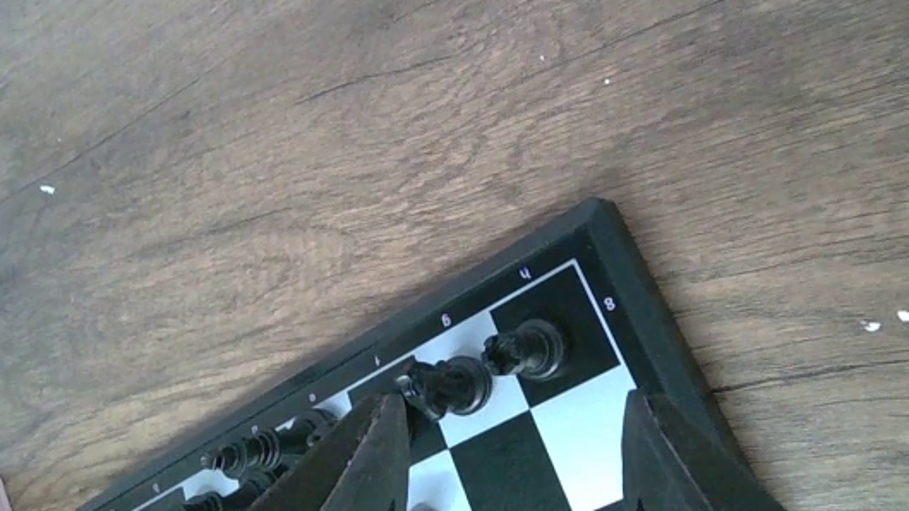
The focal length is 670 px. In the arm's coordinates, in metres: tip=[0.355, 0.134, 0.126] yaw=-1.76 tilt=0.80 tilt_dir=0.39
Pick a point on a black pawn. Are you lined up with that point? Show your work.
Black pawn: pixel (530, 352)
Spot straight below the gripper: (695, 387)
Error right in the image: about -0.039 m
Error up in the image: about 0.009 m
Image right, in the arm's axes = (cos(yaw), sin(yaw)) = (cos(-1.76), sin(-1.76)) = (-0.188, -0.982)
Image up, in the arm's axes = (-sin(yaw), cos(yaw)) = (0.982, -0.188)
Move = error right * image right + error up * image up = -0.039 * (-0.188, -0.982) + 0.009 * (0.982, -0.188) = (0.016, 0.037) m
New position = tip + move = (0.355, 0.134) + (0.016, 0.037) = (0.371, 0.171) m
Distance to move = sqrt(0.016^2 + 0.037^2) = 0.040 m
Lined up (within 0.02 m)? 0.040 >= 0.02, so no
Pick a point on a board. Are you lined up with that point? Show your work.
Board: pixel (518, 477)
Spot straight below the gripper: (695, 387)
Error right in the image: about -0.052 m
Error up in the image: about -0.027 m
Image right, in the arm's axes = (cos(yaw), sin(yaw)) = (cos(-1.76), sin(-1.76)) = (-0.188, -0.982)
Image up, in the arm's axes = (-sin(yaw), cos(yaw)) = (0.982, -0.188)
Move = error right * image right + error up * image up = -0.052 * (-0.188, -0.982) + (-0.027) * (0.982, -0.188) = (-0.017, 0.056) m
New position = tip + move = (0.355, 0.134) + (-0.017, 0.056) = (0.338, 0.190) m
Distance to move = sqrt((-0.017)^2 + 0.056^2) = 0.059 m
Lined up (within 0.02 m)? 0.059 >= 0.02, so no
